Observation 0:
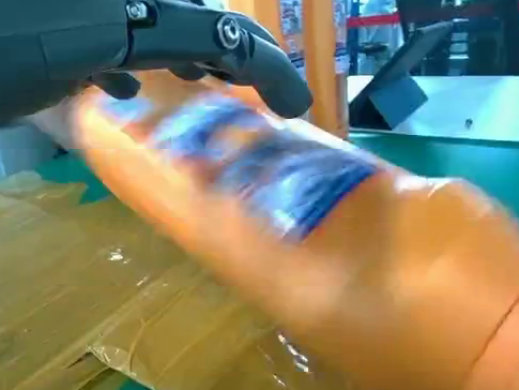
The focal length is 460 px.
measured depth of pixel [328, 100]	0.482 metres
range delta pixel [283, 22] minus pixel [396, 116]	-0.236 metres
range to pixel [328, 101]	0.482 metres
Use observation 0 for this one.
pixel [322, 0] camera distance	0.445 metres
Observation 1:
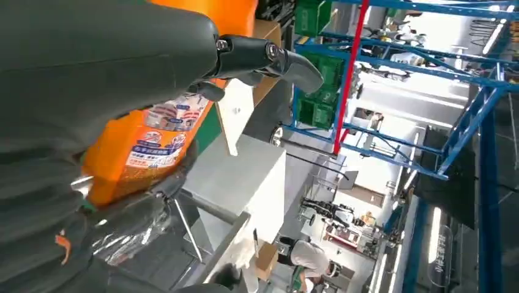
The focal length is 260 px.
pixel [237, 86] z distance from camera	0.714 metres
